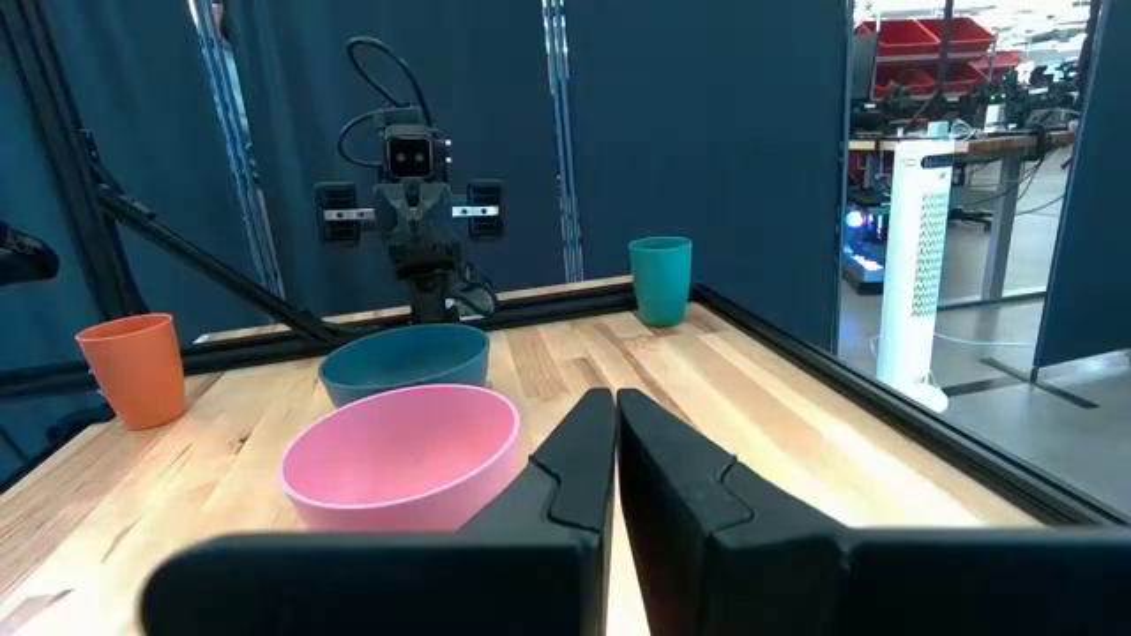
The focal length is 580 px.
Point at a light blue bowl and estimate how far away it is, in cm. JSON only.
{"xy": [421, 354], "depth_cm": 57.5}
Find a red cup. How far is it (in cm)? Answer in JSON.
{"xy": [131, 350], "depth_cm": 54.2}
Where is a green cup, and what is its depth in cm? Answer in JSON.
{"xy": [661, 253], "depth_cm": 69.2}
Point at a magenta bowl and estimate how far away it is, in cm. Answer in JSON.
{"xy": [402, 461], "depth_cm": 39.9}
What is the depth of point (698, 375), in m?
0.577
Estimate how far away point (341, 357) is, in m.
0.532
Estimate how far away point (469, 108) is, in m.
1.467
